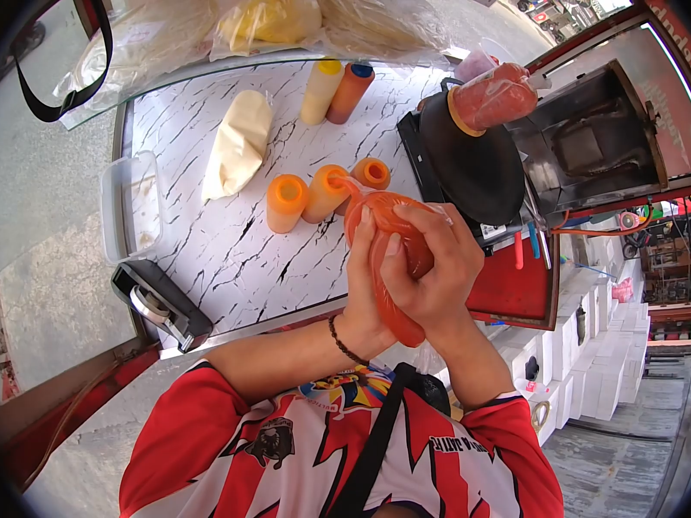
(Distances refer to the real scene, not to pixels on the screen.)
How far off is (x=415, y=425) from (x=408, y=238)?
213mm

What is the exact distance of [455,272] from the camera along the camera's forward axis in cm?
19.2

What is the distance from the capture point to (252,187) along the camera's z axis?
0.505 m

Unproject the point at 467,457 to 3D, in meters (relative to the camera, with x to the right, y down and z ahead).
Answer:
(0.125, 0.206, 0.195)

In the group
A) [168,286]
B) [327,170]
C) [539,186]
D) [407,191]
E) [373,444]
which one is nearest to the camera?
[373,444]

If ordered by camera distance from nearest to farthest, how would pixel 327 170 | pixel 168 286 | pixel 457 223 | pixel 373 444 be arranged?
pixel 457 223 → pixel 373 444 → pixel 327 170 → pixel 168 286

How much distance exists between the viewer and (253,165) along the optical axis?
0.460 m

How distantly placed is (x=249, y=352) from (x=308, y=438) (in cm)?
12.7

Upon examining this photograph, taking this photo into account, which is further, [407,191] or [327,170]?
[407,191]

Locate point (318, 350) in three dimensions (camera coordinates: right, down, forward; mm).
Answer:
(-29, 94, 264)

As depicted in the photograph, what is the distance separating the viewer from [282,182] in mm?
339

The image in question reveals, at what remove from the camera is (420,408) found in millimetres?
299

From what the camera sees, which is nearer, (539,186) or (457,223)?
(457,223)

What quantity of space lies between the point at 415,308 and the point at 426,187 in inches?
17.42

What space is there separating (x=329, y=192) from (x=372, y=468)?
1.128ft

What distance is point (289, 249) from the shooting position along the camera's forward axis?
0.518 m

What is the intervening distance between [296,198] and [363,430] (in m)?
0.305

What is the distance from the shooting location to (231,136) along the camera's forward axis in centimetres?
44.0

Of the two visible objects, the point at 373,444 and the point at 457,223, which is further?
the point at 373,444

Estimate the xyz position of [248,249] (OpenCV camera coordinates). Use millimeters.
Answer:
(-190, -18, 494)

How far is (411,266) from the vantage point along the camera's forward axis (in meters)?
0.218

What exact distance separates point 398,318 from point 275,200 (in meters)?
0.221

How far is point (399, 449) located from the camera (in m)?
0.218
